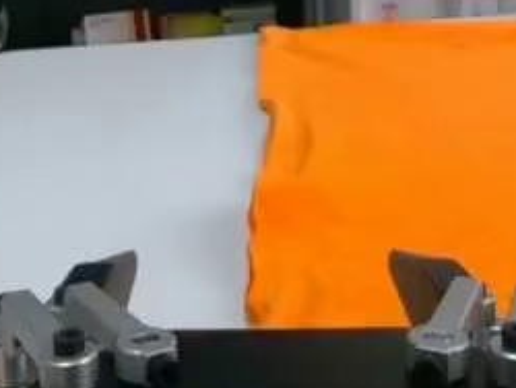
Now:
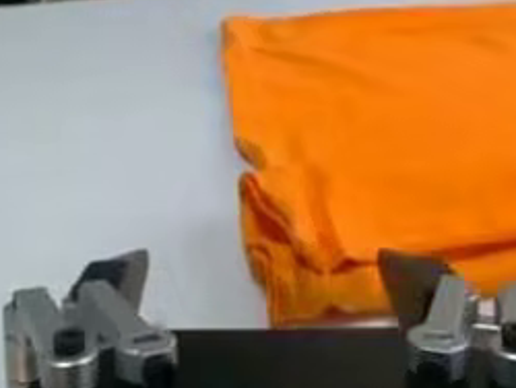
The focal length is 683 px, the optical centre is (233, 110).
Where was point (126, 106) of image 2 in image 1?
[167, 136]
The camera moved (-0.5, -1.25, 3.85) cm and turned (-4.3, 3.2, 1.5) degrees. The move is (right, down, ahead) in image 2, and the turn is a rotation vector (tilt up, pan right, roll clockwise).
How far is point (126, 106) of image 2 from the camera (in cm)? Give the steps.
Same point in image 1: (167, 136)
Lens distortion: small
Corrected for the turn = (167, 136) rotated by (4.3, -3.2, -1.5) degrees = (128, 87)
Disparity in y = 87 − 106 = -19 px
Pixels from centre = 87 − 110 = -23 px
Depth = (focal length × move down − pixels from centre × move ahead) / disparity = (683 × (-1.25) − (-23) × 3.85) / (-19) = (-853.75 − (-88.55)) / (-19) = -765.2 / (-19) = 40.3 cm
